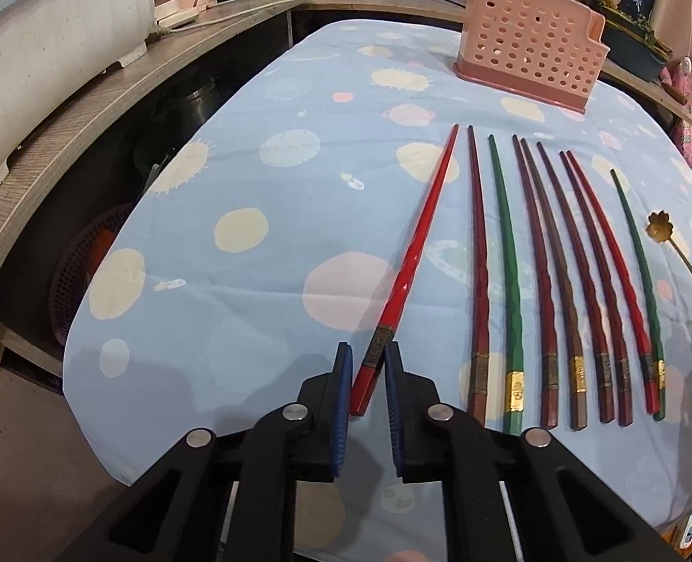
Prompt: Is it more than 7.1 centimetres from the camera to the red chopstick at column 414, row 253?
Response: yes

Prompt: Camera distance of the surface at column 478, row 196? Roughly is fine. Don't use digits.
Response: nineteen centimetres

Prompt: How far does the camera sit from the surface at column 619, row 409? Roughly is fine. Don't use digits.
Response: twelve centimetres

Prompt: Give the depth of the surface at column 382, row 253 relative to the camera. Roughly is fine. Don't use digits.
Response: seventeen centimetres

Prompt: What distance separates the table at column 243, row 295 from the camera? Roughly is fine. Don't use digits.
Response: sixteen centimetres

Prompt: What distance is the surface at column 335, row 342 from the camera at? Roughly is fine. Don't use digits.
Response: fifteen centimetres

